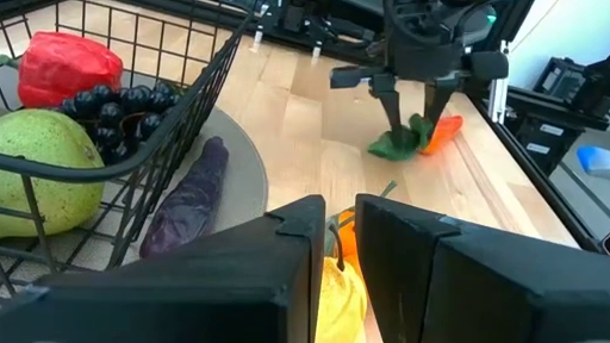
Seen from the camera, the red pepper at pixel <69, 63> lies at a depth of 0.307 m.
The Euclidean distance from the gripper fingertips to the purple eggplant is 0.162 m.
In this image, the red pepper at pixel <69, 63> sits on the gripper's left.
